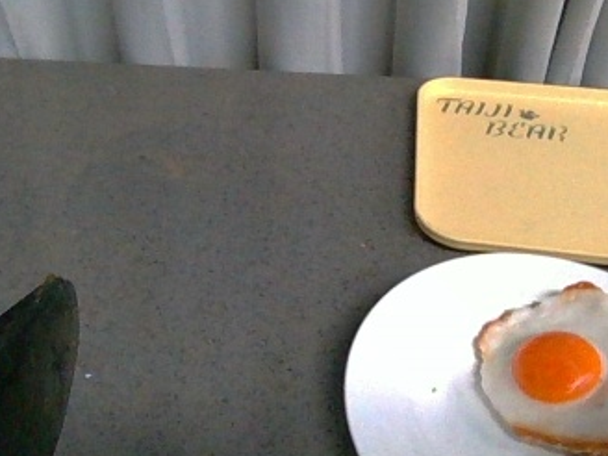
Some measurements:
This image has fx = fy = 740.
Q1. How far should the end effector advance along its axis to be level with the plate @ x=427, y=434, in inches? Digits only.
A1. 6.4

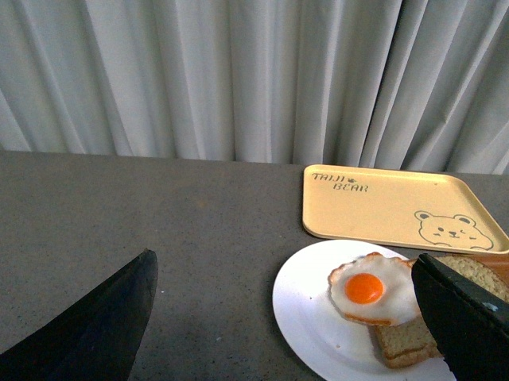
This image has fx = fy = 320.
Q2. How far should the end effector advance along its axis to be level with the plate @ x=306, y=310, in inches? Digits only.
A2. 6.8

